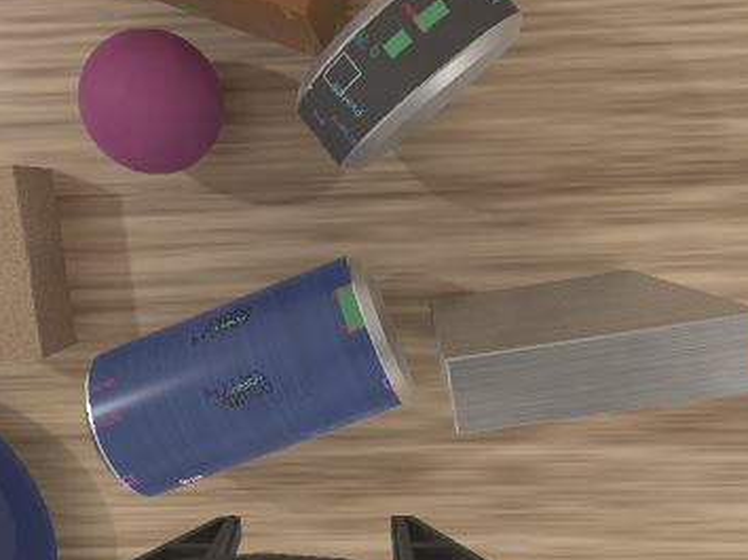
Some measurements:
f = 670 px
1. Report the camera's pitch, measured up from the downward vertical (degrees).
approximately 7°
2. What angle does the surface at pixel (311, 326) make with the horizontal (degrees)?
approximately 26°
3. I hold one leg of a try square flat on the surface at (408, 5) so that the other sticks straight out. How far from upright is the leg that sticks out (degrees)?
approximately 9°
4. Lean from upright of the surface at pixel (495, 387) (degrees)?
approximately 90°
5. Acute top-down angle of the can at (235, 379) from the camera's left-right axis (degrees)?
approximately 22°
